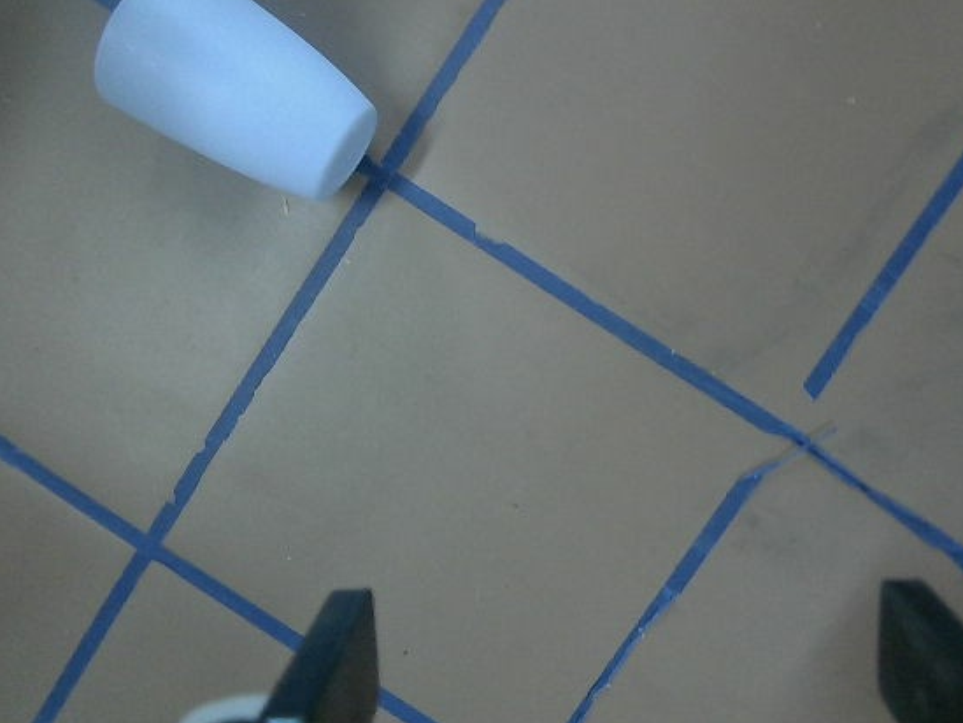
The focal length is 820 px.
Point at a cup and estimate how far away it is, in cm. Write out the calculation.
Position in the image: (193, 60)
Endpoints: (197, 151), (276, 19)
Size in the image = sqrt((276 - 197)^2 + (151 - 19)^2) = 154 px
Real size ≈ 7.0 cm
Depth = focal length * real size / size in the image = 820 * 7.0 / 154 = 37.3 cm
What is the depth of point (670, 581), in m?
0.423
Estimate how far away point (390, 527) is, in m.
0.429
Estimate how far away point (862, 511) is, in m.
0.416
